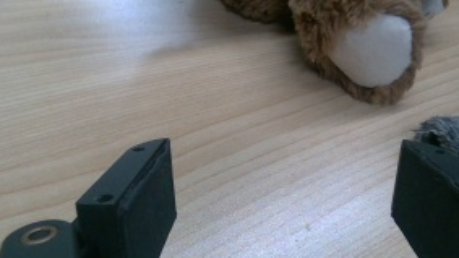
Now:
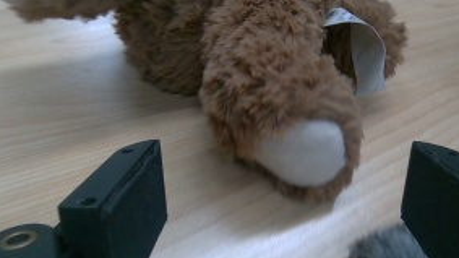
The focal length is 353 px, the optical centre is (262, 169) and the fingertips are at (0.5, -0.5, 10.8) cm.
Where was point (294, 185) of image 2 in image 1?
[364, 86]
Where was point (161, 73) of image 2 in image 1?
out of view
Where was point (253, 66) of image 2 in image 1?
out of view
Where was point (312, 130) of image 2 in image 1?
[389, 23]
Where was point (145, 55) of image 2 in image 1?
out of view
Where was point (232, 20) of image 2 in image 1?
out of view
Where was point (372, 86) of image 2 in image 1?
[430, 8]
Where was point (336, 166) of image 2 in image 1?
[403, 64]
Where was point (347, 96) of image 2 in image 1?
out of view
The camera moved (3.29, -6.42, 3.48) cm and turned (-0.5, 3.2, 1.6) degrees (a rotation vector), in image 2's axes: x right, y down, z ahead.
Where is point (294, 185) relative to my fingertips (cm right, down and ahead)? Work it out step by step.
Same point in image 1: (364, 86)
Lens distortion: small
Without the rotation = (364, 86) rotated by (0.5, -3.2, -1.6) degrees = (341, 81)
Shift in y = 81 - 185 = -104 px
Pixels from centre = 81 - 169 = -88 px
Depth = (focal length * move down - pixels from centre * move ahead) / shift = (353 * (-6.42) - (-88) * 3.48) / (-104) = (-2266.26 - (-306.24)) / (-104) = -1960.02 / (-104) = 18.8 cm
Right of the camera = (x - centre x) * depth / focal length = (294 - 262) * 18.8 / 353 = 1.7 cm
Down from the camera = (y - centre y) * depth / focal length = (185 - 169) * 18.8 / 353 = 0.9 cm
From the fingertips = (right, down, depth) - fingertips = (1.7, 0.9, 18.8) - (0.5, -0.5, 10.8) = (1.2, 1.4, 8.0) cm
Would closing now pinch that exact spot? no
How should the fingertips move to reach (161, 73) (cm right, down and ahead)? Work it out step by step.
Same point in image 1: out of view, so can't triangulate
Depth: about 21.0 cm
Right of the camera = (x - centre x) * depth / focal length = (161 - 262) * 21.0 / 353 = -6.0 cm
Down from the camera = (y - centre y) * depth / focal length = (73 - 169) * 21.0 / 353 = -5.7 cm
From the fingertips = (right, down, depth) - fingertips = (-6.0, -5.7, 21.0) - (0.5, -0.5, 10.8) = (-6.5, -5.2, 10.2) cm
Would closing now pinch that exact spot? no
